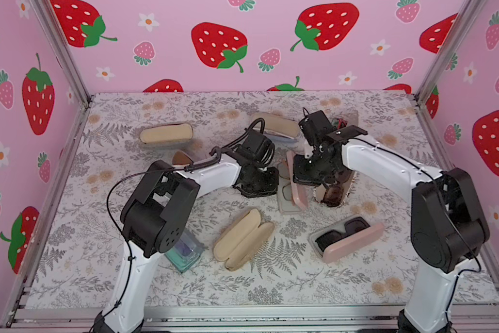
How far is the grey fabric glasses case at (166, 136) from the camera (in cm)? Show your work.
Opposite edges: (140, 136), (193, 136)
Physical span ≈ 16.6 cm
Span in the image = 193 - 140 = 53 px
Focal length ≈ 350 px
Distance = focal length * physical span / span in the image = 350 * 16.6 / 53 = 109.6 cm
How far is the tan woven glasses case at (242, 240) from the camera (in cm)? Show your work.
Opposite edges: (229, 226), (256, 253)
Physical span ≈ 9.4 cm
Span in the image = sqrt((256 - 229)^2 + (253 - 226)^2) = 38 px
Distance = focal length * physical span / span in the image = 350 * 9.4 / 38 = 86.6 cm
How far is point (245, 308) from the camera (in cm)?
82.0
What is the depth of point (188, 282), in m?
0.846
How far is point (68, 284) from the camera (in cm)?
84.5
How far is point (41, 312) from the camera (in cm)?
82.0
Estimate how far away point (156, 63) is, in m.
1.177
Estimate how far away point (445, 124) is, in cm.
114.3
